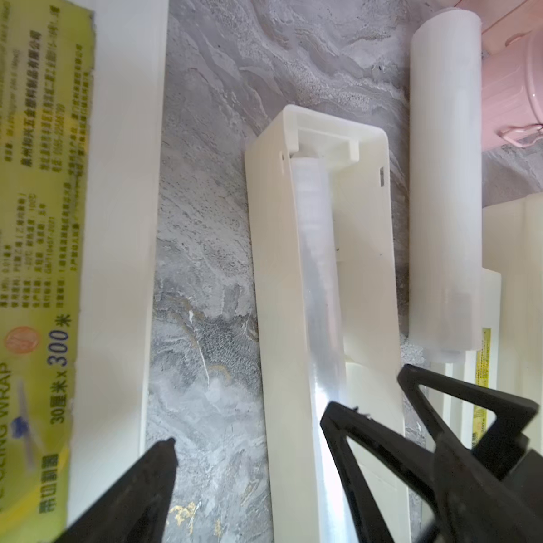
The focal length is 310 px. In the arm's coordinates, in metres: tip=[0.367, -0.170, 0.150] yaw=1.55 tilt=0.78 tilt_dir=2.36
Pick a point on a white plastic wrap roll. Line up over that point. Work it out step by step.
White plastic wrap roll: at (445, 45)
Going straight down, the gripper lands at: (191, 368)
Error right in the picture ≈ 0.208 m
Error up in the picture ≈ 0.267 m
Picture right, in the arm's axes = (cos(yaw), sin(yaw)) = (cos(1.55), sin(1.55)) = (0.021, 1.000)
Picture up, in the arm's axes = (-sin(yaw), cos(yaw)) = (-1.000, 0.021)
Move = error right * picture right + error up * picture up = 0.208 * (0.021, 1.000) + 0.267 * (-1.000, 0.021) = (-0.263, 0.214) m
Goal = tip + move = (0.367, -0.170) + (-0.263, 0.214) = (0.104, 0.044) m
Length of the move = sqrt((-0.263)^2 + 0.214^2) = 0.339 m
Already lined up (within 0.02 m)? 0.339 >= 0.02, so no
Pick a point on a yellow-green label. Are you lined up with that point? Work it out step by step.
Yellow-green label: at (3, 491)
Going straight down, the gripper lands at: (191, 368)
Error right in the picture ≈ -0.077 m
Error up in the picture ≈ -0.010 m
Picture right, in the arm's axes = (cos(yaw), sin(yaw)) = (cos(1.55), sin(1.55)) = (0.021, 1.000)
Picture up, in the arm's axes = (-sin(yaw), cos(yaw)) = (-1.000, 0.021)
Move = error right * picture right + error up * picture up = -0.077 * (0.021, 1.000) + (-0.010) * (-1.000, 0.021) = (0.008, -0.077) m
Goal = tip + move = (0.367, -0.170) + (0.008, -0.077) = (0.375, -0.247) m
Length of the move = sqrt(0.008^2 + (-0.077)^2) = 0.077 m
Lined up (within 0.02 m)? 0.077 >= 0.02, so no
